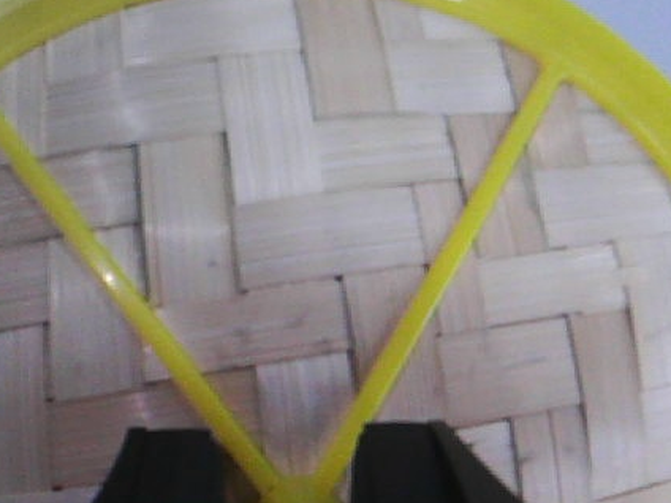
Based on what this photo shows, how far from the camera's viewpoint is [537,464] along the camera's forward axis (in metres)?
0.140

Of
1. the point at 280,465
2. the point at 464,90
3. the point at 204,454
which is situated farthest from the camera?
the point at 464,90

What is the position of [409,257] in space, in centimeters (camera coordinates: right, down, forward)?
(1.3, 0.1, 14.0)

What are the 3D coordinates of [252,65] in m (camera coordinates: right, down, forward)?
(-0.015, -0.034, 0.144)

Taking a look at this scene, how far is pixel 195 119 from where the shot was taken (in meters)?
0.140

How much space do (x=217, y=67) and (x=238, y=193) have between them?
0.081 ft

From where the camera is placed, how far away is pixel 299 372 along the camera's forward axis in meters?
0.131

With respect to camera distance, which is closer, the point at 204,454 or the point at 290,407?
the point at 204,454

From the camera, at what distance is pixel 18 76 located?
0.141 m

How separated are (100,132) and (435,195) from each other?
0.062 meters

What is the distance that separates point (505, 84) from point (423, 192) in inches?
1.13

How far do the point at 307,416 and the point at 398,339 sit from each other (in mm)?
21

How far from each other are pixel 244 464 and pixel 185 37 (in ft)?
0.256

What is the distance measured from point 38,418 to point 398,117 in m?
0.083

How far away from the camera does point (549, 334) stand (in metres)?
0.144

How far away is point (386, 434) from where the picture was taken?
4.37 inches

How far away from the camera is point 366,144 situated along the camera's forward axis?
0.144 metres

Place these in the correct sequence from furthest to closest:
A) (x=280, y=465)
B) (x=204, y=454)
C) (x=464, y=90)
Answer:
(x=464, y=90) > (x=280, y=465) > (x=204, y=454)

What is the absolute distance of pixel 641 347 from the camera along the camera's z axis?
0.494ft

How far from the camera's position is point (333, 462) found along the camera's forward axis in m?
0.127

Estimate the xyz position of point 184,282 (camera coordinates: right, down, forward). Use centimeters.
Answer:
(-2.6, 0.5, 13.2)

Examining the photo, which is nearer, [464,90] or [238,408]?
[238,408]
